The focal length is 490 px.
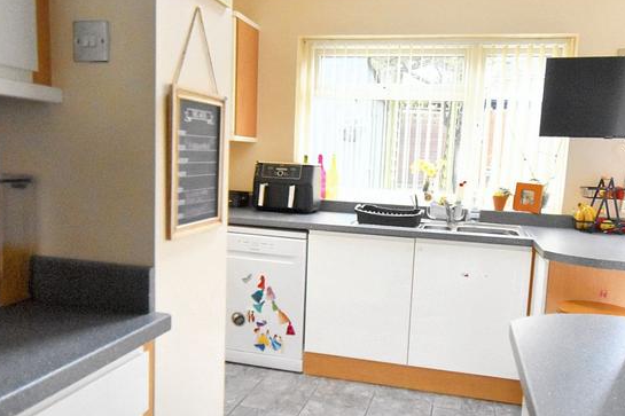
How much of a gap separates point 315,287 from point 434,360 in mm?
755

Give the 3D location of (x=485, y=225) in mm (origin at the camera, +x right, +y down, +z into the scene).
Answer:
(1077, 108, 2976)

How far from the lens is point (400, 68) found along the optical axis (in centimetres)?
326

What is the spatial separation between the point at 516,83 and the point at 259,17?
1780mm

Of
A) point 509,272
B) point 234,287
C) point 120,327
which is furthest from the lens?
point 234,287

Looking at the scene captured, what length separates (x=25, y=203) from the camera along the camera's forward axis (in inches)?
48.3

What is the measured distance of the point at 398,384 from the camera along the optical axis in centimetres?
271

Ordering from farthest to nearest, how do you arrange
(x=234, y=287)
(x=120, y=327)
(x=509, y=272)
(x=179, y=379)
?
(x=234, y=287), (x=509, y=272), (x=179, y=379), (x=120, y=327)

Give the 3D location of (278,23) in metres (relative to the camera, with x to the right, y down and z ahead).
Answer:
(-0.23, -1.27, 3.41)

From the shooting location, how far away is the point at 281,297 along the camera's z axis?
282 cm

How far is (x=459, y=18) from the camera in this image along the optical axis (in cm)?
308

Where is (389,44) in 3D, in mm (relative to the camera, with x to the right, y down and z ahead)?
(521, -1094, 3259)

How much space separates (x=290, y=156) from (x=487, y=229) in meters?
1.42

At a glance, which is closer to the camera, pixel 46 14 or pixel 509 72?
pixel 46 14

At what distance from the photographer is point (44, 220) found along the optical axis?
1234mm

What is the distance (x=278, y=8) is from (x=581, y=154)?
220 cm

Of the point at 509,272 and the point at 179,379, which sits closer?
the point at 179,379

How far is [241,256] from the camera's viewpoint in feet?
9.36

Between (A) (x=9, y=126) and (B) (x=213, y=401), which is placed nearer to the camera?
(A) (x=9, y=126)

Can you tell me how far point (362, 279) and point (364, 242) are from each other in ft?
0.67

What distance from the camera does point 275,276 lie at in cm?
281

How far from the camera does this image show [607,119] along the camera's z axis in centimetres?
255

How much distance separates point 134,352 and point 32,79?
658 mm
